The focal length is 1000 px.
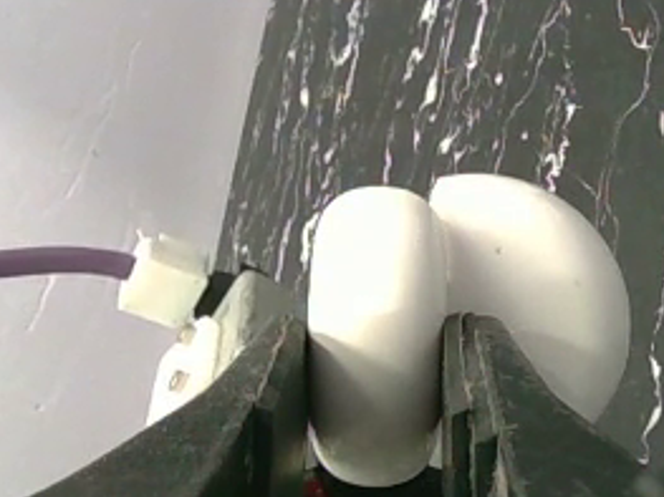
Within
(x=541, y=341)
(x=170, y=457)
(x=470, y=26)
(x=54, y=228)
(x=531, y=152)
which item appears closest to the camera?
(x=170, y=457)

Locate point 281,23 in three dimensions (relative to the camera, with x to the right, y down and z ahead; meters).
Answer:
(-0.044, -0.206, 0.915)

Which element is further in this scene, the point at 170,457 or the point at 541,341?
the point at 541,341

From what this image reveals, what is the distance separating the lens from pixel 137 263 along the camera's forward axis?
256 mm

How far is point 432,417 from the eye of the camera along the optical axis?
0.469 ft

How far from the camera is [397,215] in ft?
0.471

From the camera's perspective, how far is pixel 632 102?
1.262 feet

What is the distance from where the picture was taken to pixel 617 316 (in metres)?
0.155

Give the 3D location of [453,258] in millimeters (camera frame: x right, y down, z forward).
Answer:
(19, 1, 150)

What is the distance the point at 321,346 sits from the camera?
0.459 feet

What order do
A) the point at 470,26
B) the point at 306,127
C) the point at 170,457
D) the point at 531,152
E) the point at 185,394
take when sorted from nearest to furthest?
the point at 170,457
the point at 185,394
the point at 531,152
the point at 470,26
the point at 306,127

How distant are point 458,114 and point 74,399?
563 mm

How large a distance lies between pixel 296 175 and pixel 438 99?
0.235 meters

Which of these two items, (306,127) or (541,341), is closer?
(541,341)

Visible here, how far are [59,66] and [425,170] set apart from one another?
1.641 feet

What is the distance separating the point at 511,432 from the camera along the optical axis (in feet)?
0.310

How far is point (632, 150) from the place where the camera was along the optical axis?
37.9cm

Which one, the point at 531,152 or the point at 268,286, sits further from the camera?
the point at 531,152

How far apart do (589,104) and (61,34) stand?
25.45 inches

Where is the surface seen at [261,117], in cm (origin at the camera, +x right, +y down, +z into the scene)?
(-6.2, -12.0, 91.3)

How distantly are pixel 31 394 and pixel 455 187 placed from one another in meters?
0.851

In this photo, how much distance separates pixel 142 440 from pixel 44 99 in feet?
2.901

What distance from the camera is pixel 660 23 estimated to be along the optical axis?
1.241 feet
